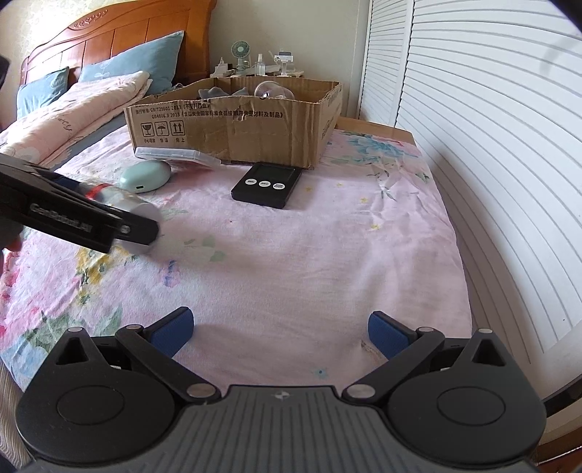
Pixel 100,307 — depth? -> 154 mm.
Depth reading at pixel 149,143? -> 303 mm.
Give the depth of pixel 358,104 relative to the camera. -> 1375 mm.
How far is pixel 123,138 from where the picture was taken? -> 400 mm.
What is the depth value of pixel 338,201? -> 246 mm.
